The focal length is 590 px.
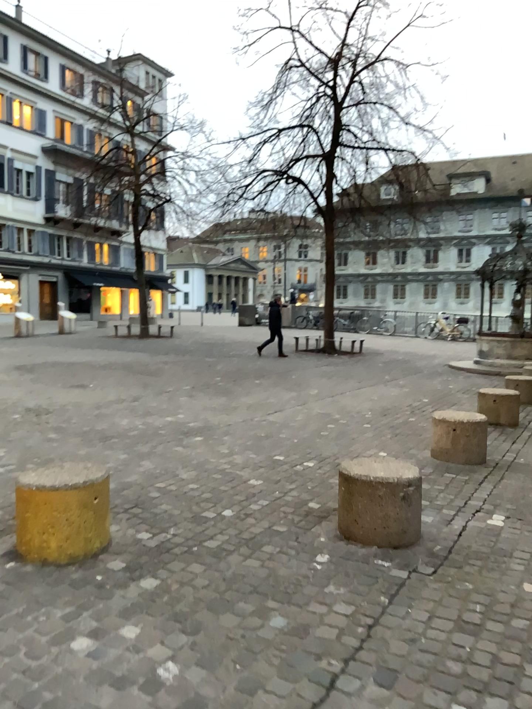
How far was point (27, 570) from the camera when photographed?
300 centimetres

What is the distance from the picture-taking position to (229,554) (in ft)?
10.7

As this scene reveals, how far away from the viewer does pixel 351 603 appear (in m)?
2.73

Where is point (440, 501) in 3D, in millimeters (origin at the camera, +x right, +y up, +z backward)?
(1254, -1103, -4223)

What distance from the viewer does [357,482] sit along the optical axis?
3.39 metres

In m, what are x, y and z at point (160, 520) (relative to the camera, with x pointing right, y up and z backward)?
(-0.65, -1.09, -3.70)

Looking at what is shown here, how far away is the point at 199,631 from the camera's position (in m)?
2.50

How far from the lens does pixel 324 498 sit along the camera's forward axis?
4180 mm

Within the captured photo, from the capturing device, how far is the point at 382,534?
3352mm

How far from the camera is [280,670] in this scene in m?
2.23

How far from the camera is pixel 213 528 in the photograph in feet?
11.8

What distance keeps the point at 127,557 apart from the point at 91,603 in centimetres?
49

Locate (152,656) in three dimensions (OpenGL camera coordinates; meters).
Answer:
(-0.44, -1.21, -2.31)

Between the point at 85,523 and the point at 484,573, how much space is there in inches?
82.4

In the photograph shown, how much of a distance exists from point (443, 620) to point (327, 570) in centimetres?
66
